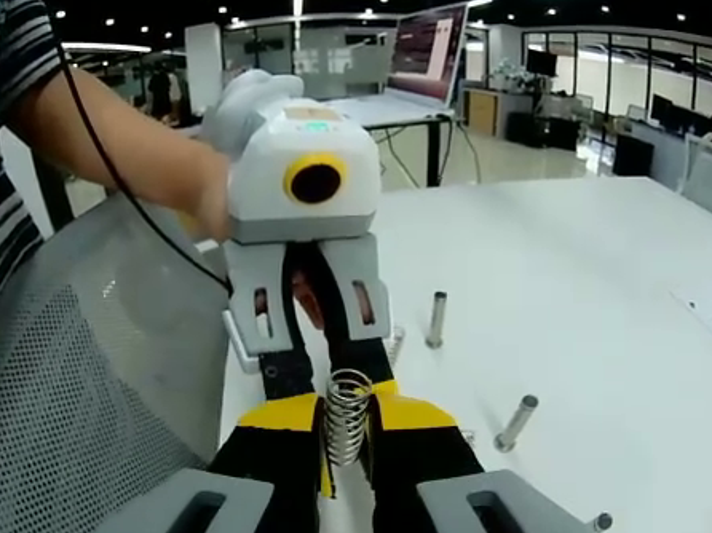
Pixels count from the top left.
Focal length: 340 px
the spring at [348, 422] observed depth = 12 centimetres
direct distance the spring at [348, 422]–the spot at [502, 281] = 33 centimetres
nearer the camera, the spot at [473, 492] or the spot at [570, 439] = The spot at [473, 492]
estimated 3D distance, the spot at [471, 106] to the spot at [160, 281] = 529 centimetres
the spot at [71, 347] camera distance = 18 centimetres
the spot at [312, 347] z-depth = 31 centimetres
